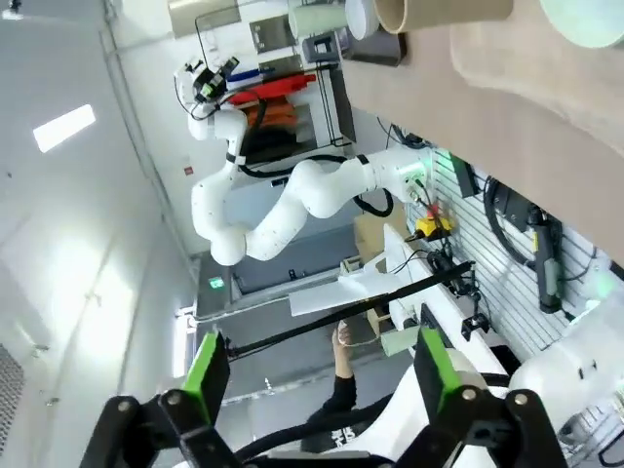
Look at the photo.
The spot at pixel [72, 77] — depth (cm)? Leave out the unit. 239.7
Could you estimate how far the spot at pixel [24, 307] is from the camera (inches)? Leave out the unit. 55.6
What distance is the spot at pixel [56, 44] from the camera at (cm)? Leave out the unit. 211.6
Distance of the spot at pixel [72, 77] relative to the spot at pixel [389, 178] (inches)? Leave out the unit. 120.1
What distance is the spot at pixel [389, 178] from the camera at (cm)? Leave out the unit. 104.1
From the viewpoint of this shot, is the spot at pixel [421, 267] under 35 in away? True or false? false
